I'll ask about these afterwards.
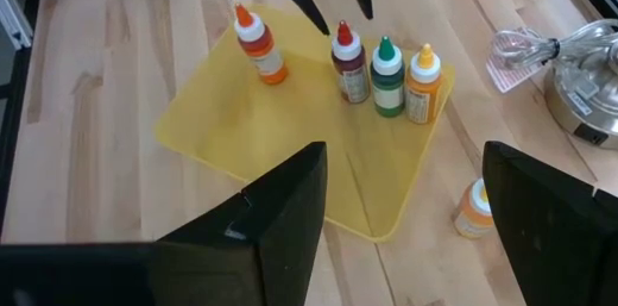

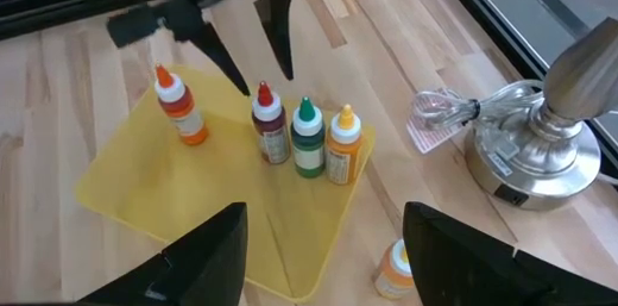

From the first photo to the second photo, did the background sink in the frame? Yes
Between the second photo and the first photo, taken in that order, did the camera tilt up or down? Down
